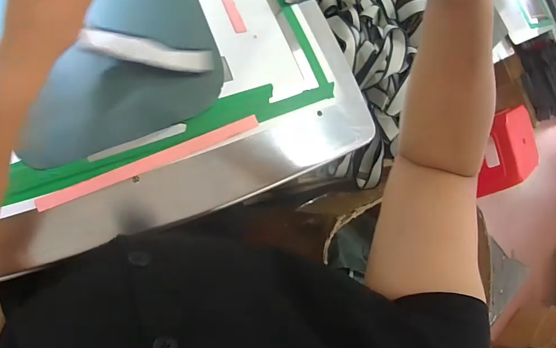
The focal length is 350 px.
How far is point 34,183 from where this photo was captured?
315 millimetres

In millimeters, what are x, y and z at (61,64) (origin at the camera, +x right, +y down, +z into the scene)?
(-241, -118, 318)

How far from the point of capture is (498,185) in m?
1.45

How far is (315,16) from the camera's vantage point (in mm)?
502

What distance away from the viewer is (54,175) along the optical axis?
323 mm

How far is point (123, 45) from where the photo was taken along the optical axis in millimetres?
348

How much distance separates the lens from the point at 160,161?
37.5 centimetres

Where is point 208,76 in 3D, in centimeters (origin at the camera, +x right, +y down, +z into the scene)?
(-8.5, -12.0, 41.2)

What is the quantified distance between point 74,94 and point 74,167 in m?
0.08

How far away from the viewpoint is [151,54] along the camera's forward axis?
1.213ft

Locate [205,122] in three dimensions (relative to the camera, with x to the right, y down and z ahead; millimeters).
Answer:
(-86, -61, 405)

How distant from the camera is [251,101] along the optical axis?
0.44 meters

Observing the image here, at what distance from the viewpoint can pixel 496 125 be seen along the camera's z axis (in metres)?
1.18

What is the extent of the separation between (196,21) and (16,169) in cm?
29.5
